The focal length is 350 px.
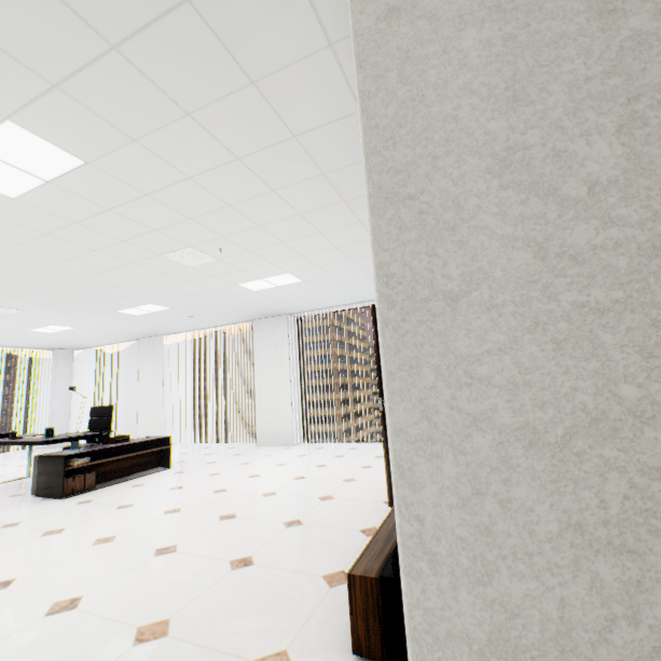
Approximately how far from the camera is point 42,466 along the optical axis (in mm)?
4762

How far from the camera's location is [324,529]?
9.80ft

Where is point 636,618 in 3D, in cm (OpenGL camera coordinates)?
(57, -54, -65)

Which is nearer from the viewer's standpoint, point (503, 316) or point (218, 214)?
point (503, 316)

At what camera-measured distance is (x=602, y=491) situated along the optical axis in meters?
0.69

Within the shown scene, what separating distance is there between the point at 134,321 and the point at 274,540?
6.73m

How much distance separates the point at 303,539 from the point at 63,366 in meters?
11.5

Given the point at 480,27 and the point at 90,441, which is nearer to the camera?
the point at 480,27

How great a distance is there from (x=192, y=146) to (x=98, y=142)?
0.63 metres

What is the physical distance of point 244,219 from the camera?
361cm

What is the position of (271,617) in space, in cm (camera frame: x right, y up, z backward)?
(-32, -156, -187)

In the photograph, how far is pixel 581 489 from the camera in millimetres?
705

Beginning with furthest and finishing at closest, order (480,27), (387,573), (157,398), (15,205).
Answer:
(157,398)
(15,205)
(387,573)
(480,27)

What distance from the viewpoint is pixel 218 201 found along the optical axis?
323 centimetres

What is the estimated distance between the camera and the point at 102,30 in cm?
169

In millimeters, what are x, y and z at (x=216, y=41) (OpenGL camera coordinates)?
(-592, 1495, -1778)

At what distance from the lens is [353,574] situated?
1.59m

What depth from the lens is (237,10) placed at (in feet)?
5.38

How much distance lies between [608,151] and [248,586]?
2.72 metres

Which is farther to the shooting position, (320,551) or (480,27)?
(320,551)

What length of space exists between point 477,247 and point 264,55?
1.80 m

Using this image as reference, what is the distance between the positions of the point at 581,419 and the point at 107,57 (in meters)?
2.60

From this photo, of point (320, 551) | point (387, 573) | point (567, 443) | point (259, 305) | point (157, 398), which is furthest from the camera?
point (157, 398)
